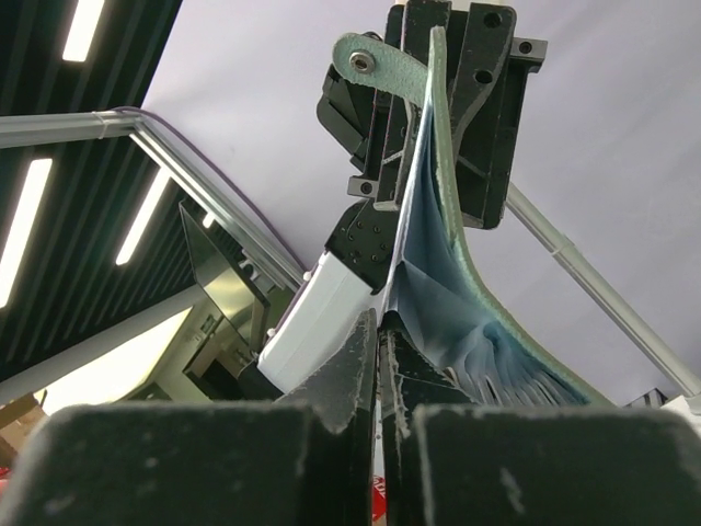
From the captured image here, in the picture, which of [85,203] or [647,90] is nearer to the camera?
[647,90]

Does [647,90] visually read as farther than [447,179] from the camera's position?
Yes

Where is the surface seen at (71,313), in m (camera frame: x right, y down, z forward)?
(-2.113, 0.388, 3.742)

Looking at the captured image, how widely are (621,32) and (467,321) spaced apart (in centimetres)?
53.6

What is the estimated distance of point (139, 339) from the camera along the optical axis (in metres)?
4.430

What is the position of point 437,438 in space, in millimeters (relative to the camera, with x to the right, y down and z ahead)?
(6, 12, 33)

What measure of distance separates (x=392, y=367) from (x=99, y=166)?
125.74 inches

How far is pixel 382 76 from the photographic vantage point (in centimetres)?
18.1

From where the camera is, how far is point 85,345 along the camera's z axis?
410.6 centimetres

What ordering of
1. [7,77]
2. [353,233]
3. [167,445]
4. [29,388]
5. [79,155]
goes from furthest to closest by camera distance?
[29,388], [79,155], [7,77], [353,233], [167,445]

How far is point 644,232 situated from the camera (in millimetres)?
579

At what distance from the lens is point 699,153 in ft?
1.719

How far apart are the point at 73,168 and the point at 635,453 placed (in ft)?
10.382

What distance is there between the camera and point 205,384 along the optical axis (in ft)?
16.639

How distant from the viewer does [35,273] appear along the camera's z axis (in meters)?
3.116

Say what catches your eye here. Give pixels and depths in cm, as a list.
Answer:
- pale-blue pockets (436,274): 15.7 cm

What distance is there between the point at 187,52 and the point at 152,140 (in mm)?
167

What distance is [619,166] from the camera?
56.7cm
